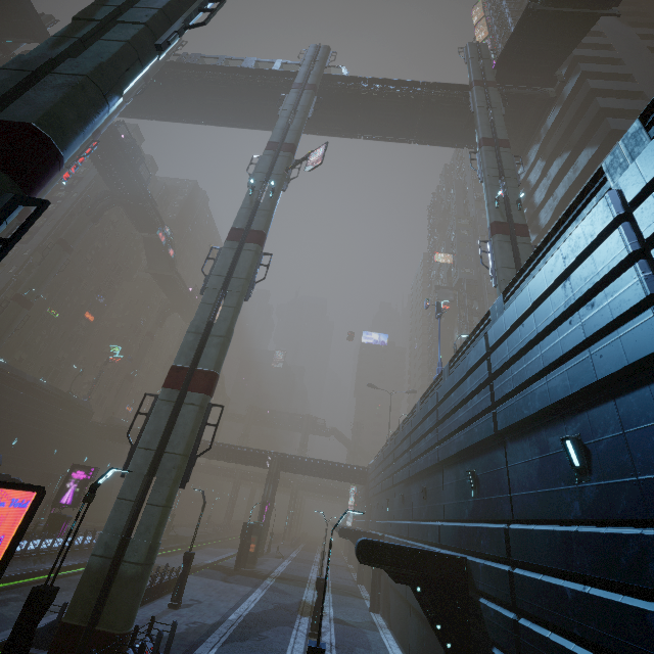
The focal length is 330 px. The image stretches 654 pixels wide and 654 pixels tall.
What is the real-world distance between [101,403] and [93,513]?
19.5 m

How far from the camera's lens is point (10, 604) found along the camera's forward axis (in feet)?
56.5

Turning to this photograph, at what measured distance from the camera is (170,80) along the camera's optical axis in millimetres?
33562

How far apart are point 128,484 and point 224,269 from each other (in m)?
10.8

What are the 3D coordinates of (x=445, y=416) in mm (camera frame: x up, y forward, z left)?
(-4138, 15133, -5462)

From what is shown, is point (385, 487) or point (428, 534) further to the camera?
point (385, 487)

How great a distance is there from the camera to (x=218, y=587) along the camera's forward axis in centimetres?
2330

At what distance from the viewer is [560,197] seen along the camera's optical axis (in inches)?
1121

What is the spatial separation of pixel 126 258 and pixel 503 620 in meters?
71.9

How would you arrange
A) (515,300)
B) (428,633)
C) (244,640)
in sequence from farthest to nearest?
(244,640), (428,633), (515,300)

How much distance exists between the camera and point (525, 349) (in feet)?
29.8

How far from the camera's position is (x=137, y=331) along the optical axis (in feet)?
224

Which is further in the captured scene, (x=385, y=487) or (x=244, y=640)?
(x=385, y=487)

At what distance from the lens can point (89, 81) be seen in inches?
255

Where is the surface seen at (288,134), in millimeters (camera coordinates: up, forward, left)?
(14395, 24438, 2864)

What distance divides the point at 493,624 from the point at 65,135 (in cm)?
1495

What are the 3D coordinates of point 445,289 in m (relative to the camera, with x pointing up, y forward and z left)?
(6.28, 55.03, -19.86)

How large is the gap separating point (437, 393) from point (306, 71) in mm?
30455

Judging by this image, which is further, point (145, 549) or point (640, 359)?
point (145, 549)

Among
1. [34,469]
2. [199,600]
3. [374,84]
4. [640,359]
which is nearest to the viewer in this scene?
[640,359]

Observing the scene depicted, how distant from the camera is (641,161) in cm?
592

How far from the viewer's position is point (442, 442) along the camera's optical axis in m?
15.3

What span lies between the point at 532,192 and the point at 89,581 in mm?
43781
